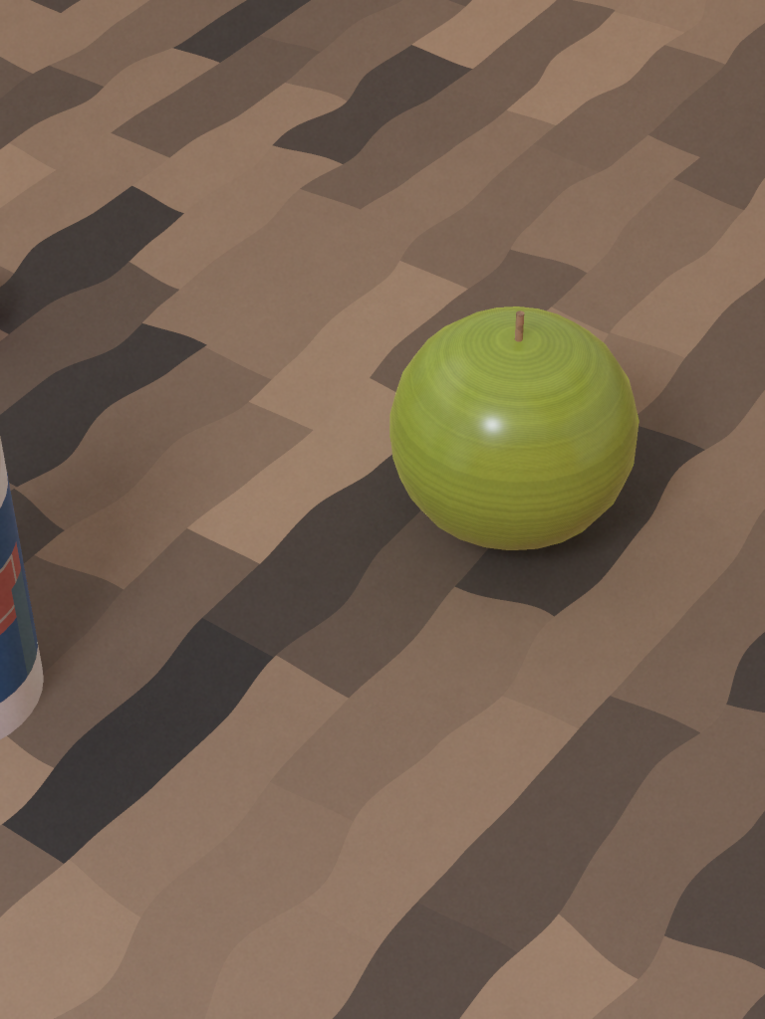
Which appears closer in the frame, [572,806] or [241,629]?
[572,806]

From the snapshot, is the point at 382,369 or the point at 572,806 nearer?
the point at 572,806

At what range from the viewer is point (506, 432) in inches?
23.37

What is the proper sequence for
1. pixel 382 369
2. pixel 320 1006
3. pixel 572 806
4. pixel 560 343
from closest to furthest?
pixel 320 1006 < pixel 572 806 < pixel 560 343 < pixel 382 369

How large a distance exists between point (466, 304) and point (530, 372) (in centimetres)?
14.7

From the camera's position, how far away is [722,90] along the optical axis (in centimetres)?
84.9

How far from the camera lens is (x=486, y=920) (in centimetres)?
53.9

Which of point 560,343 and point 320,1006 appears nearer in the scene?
point 320,1006

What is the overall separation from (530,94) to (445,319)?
0.162 m

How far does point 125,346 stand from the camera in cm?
72.2

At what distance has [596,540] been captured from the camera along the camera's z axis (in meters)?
0.648

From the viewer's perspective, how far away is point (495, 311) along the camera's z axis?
0.624 meters

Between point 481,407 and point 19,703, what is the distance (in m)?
0.164

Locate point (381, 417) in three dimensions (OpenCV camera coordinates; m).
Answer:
(-0.001, -0.032, 0.693)

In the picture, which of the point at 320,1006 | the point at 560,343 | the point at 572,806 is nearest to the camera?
the point at 320,1006

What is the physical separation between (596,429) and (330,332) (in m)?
0.158

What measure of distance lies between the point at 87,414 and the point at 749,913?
29.4 centimetres

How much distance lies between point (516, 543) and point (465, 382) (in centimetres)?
5.5

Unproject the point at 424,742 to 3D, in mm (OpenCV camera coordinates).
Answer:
(13, 69, 585)

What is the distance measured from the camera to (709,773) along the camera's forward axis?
57.7cm

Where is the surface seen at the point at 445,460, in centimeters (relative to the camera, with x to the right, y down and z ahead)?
(1.9, -1.5, 60.2)

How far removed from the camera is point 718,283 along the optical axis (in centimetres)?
74.9

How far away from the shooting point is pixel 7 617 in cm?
56.2
